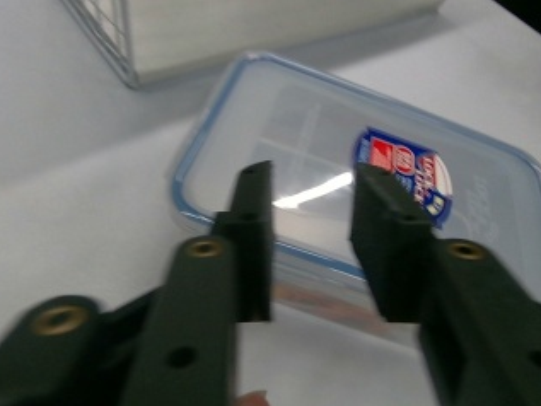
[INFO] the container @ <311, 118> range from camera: 7.6in.
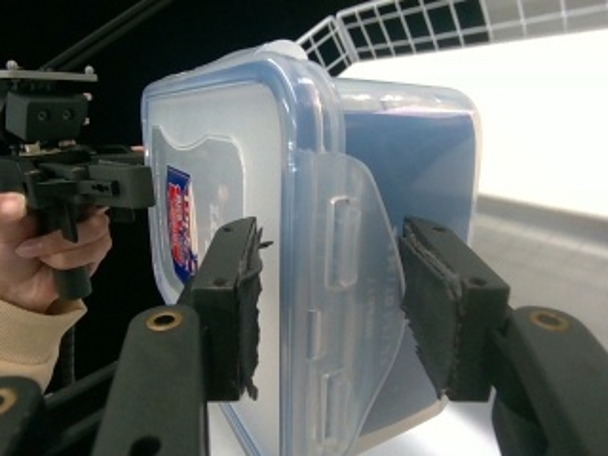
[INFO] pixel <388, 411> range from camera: 5.6in.
